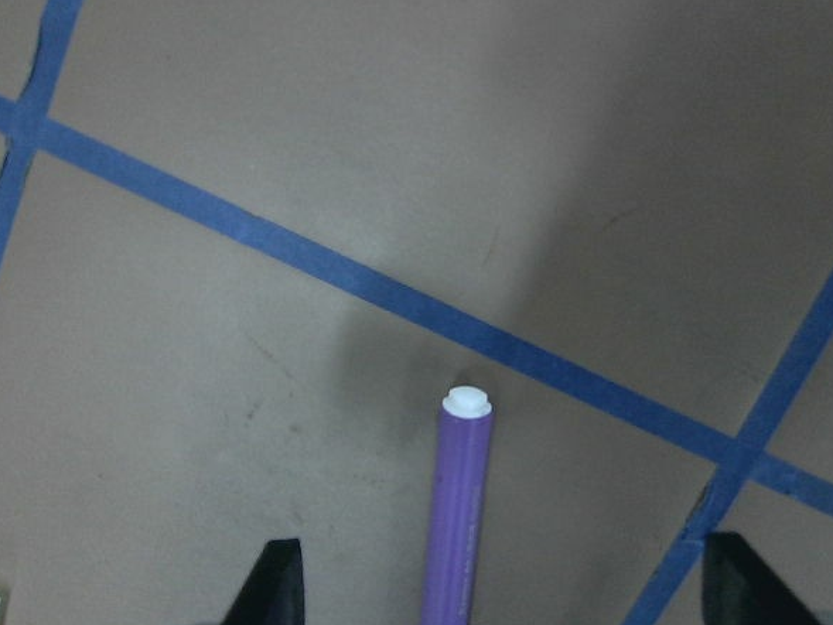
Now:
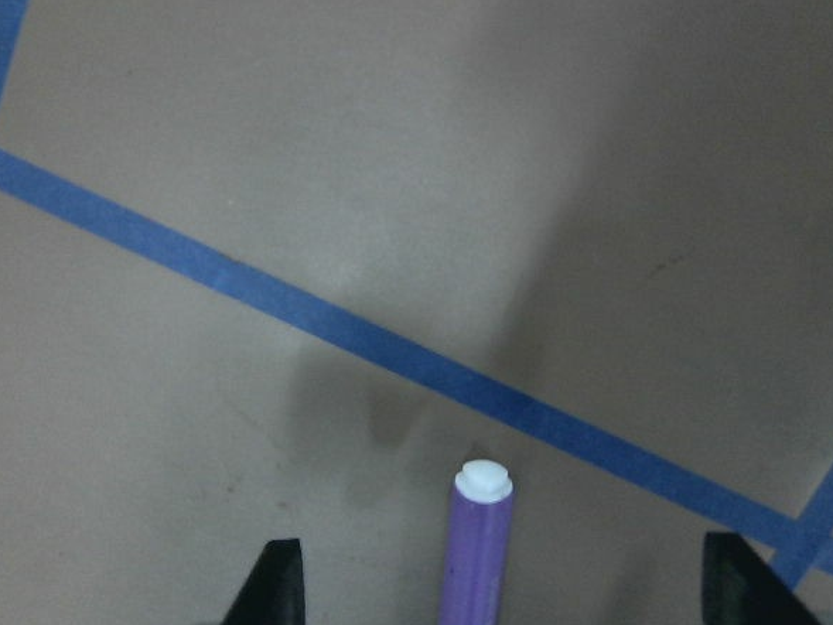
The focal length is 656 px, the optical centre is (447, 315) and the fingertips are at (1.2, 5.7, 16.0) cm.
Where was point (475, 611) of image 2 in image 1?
[461, 516]
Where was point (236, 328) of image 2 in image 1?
[257, 274]
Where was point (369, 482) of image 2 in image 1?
[370, 407]
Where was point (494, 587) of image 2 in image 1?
[476, 493]
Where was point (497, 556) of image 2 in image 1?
[479, 465]
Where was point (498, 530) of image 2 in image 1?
[479, 443]
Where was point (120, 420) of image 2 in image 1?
[155, 356]
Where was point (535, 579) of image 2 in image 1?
[512, 489]
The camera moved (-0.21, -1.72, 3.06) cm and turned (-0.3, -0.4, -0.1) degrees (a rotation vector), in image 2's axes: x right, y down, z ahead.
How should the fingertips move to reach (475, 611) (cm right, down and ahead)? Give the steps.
Match in image 1: (461, 516)
Lens distortion: small
With the camera's turn undone = (461, 516) rotated by (0.3, 0.4, 0.1) degrees = (465, 512)
Shift in y = 512 − 611 = -99 px
Pixels from centre = 512 − 315 = 197 px
Depth = (focal length × move down − pixels from centre × move ahead) / shift = (656 × (-1.72) − 197 × 3.06) / (-99) = (-1128.32 − 602.82) / (-99) = -1731.14 / (-99) = 17.5 cm
Right of the camera = (x − centre x) × depth / focal length = (475 − 447) × 17.5 / 656 = 0.7 cm
Down from the camera = (y − centre y) × depth / focal length = (611 − 315) × 17.5 / 656 = 7.9 cm
From the fingertips = (right, down, depth) − fingertips = (0.7, 7.9, 17.5) − (1.2, 5.7, 16.0) = (-0.5, 2.2, 1.5) cm
Would the fingertips close on that exact spot? no
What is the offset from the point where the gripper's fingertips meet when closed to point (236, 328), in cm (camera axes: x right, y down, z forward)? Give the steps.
Match in image 1: (257, 274)
Lens distortion: small
With the camera's turn undone = (257, 274) rotated by (0.3, 0.4, 0.1) degrees = (262, 270)
Shift in y = 270 − 328 = -58 px
Pixels from centre = 270 − 315 = -45 px
Depth = (focal length × move down − pixels from centre × move ahead) / shift = (656 × (-1.72) − (-45) × 3.06) / (-58) = (-1128.32 − (-137.7)) / (-58) = -990.62 / (-58) = 17.1 cm
Right of the camera = (x − centre x) × depth / focal length = (236 − 447) × 17.1 / 656 = -5.5 cm
Down from the camera = (y − centre y) × depth / focal length = (328 − 315) × 17.1 / 656 = 0.3 cm
From the fingertips = (right, down, depth) − fingertips = (-5.5, 0.3, 17.1) − (1.2, 5.7, 16.0) = (-6.7, -5.4, 1.1) cm
Would the fingertips close on that exact spot? no
